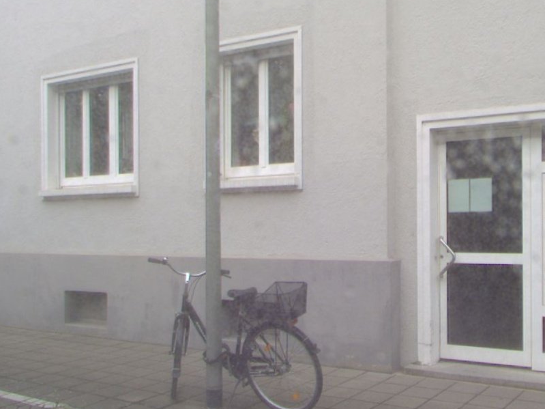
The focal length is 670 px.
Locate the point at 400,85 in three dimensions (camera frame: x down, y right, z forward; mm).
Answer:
(-1109, 1246, 6416)

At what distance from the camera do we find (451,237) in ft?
20.4

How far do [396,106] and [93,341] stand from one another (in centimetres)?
460

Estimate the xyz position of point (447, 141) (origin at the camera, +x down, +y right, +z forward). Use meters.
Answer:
(-0.58, 1.69, 6.31)

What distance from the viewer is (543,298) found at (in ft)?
18.8

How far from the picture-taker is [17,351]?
781 centimetres

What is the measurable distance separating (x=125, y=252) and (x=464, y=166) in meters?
4.34

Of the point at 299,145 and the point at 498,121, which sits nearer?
the point at 498,121

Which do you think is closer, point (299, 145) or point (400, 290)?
point (400, 290)

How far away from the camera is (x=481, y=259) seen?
6061 mm

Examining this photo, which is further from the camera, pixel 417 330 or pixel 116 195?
pixel 116 195

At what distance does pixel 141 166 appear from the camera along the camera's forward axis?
327 inches

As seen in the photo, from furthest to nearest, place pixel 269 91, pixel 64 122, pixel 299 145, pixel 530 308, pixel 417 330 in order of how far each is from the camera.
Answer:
1. pixel 64 122
2. pixel 269 91
3. pixel 299 145
4. pixel 417 330
5. pixel 530 308

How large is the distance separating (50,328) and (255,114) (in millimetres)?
3918

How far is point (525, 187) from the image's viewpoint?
585 centimetres

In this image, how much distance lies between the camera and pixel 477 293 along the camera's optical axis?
19.8ft

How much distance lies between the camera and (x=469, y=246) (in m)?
6.14

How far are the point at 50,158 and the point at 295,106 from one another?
13.3 ft

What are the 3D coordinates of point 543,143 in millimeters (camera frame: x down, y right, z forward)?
(-514, 2390, 5726)

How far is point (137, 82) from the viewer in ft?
27.4

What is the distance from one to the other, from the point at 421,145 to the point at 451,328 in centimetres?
169

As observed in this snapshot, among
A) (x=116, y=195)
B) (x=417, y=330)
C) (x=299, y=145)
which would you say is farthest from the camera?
(x=116, y=195)

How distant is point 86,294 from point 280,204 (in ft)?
11.3
